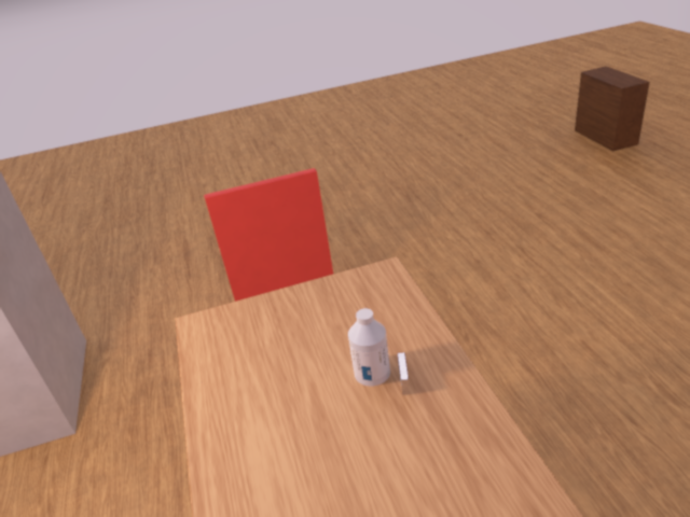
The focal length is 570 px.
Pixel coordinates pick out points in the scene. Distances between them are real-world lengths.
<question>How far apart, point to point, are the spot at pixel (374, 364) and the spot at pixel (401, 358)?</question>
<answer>57 mm.</answer>
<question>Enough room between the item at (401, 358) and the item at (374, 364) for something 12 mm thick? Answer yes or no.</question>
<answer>Yes.</answer>
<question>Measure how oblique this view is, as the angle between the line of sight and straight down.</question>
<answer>56 degrees.</answer>
